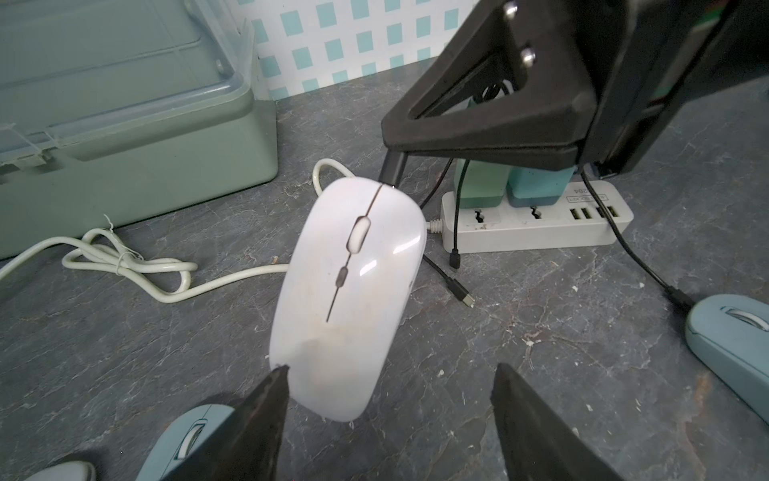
How far does the grey-blue wireless mouse @ (193, 426) sit to either side of the jaws in cm? Roughly is fine. Answer in JSON. Use signs: + is right.

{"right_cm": -13}

Report fingertip-to-white power strip @ (503, 227) range. Answer in cm. Roughly is fine. Answer in JSON.

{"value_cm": 18}

Distance from the jaw tips to the grey-blue wireless mouse @ (193, 426) along the approach axis in cm? Roughly is fine. Answer in JSON.

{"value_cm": 4}

